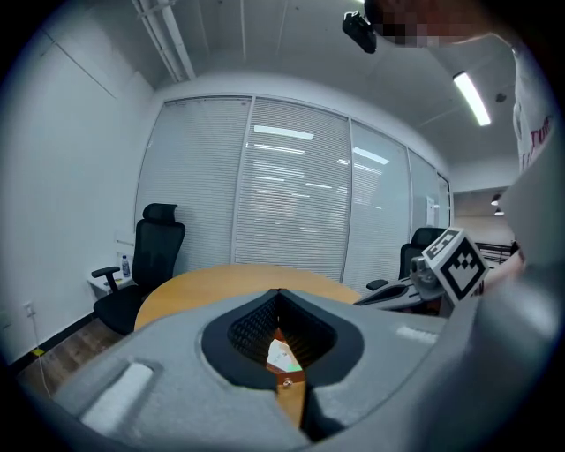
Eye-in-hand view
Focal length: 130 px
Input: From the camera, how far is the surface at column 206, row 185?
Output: 1083 millimetres
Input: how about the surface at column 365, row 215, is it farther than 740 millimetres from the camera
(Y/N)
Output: Y
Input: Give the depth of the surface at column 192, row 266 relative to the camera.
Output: 1076 millimetres
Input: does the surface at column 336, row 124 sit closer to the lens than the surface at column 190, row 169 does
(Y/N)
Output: N
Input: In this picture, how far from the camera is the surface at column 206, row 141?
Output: 1067 millimetres
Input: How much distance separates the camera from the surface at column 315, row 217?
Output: 1230 millimetres
